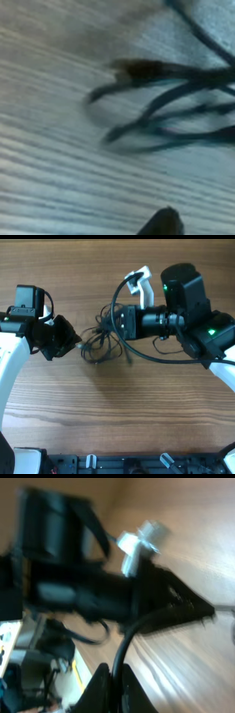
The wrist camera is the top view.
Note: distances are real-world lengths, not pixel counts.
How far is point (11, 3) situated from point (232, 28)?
0.103 metres

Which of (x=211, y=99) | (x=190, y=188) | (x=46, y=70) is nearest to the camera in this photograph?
(x=46, y=70)

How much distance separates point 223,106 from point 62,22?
10.2 centimetres

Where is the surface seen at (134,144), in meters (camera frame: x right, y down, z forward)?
(0.009, 0.014, 0.259)

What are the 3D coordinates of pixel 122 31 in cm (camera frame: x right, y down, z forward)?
(0.2, -3.8, 21.9)

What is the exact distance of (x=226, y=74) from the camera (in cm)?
25.2

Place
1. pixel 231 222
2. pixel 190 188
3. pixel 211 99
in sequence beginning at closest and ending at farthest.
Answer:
pixel 211 99 < pixel 190 188 < pixel 231 222

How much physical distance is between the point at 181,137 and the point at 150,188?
35 mm

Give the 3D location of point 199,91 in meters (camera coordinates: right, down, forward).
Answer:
(0.042, -0.013, 0.253)

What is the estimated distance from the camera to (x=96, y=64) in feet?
0.738

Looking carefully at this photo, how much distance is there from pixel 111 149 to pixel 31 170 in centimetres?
3.8

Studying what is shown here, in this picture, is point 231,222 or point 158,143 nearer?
point 158,143

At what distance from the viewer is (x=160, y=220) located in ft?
0.293

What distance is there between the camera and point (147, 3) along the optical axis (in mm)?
215

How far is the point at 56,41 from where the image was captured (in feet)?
0.700

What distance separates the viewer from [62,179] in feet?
0.841

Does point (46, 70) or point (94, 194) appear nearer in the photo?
point (46, 70)

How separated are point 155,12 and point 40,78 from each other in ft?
0.184

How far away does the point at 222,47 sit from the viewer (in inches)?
9.50

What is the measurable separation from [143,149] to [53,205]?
5.1 cm

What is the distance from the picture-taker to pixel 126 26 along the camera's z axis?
219mm

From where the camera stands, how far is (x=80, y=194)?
0.266m

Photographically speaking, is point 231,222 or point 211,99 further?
point 231,222
